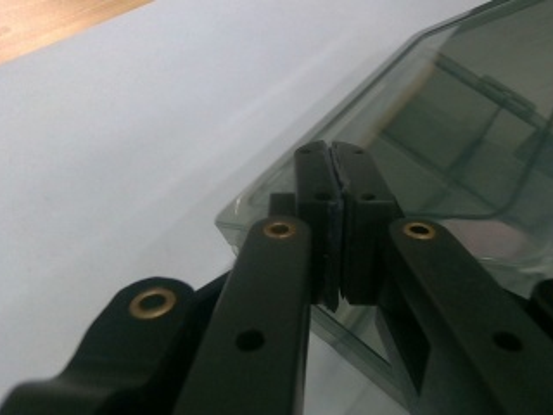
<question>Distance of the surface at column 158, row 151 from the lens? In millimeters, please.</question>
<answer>238 mm</answer>
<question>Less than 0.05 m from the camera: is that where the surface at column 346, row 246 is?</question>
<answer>Nope</answer>
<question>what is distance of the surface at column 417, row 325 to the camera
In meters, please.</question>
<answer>0.073 m</answer>
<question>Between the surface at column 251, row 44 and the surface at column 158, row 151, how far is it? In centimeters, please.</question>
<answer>12.1 cm</answer>
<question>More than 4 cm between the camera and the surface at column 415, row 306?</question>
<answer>Yep</answer>
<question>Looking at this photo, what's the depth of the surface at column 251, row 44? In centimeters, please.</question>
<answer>29.4 cm</answer>
